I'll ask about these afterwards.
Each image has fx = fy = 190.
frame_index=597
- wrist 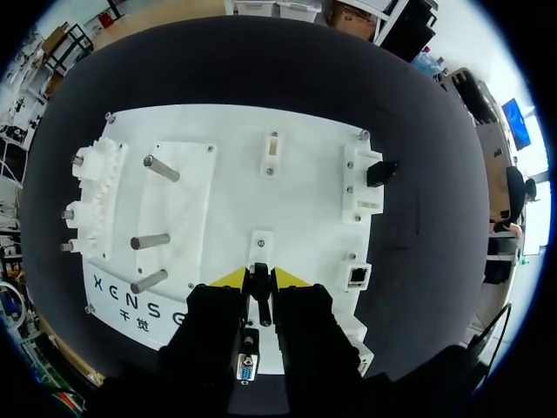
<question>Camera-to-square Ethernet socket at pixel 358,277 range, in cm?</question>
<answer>I'd say 12.3cm.</answer>
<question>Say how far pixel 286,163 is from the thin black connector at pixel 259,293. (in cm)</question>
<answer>The distance is about 9.9cm.</answer>
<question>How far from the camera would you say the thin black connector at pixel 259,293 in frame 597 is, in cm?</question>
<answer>Roughly 9.0cm.</answer>
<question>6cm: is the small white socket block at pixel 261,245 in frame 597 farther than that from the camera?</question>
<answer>Yes.</answer>
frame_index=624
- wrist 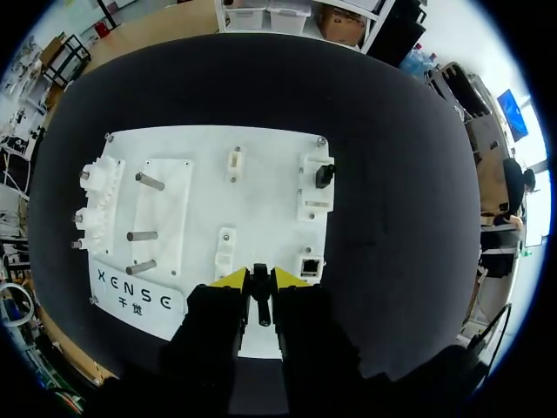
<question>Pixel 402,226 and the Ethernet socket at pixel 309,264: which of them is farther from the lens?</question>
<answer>Farther: pixel 402,226</answer>
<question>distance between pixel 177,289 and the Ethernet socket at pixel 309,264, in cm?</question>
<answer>Looks like 13.4cm.</answer>
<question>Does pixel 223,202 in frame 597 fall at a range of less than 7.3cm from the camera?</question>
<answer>No.</answer>
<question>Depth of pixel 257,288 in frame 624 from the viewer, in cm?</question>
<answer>It's 9.5cm away.</answer>
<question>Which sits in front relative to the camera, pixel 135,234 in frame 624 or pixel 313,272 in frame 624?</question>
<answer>Pretty sure it's pixel 135,234 in frame 624.</answer>
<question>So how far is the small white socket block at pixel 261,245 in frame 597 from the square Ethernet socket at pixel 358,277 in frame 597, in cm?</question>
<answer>My estimate is 8.1cm.</answer>
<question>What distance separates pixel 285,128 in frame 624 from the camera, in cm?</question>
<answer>Approximately 19.5cm.</answer>
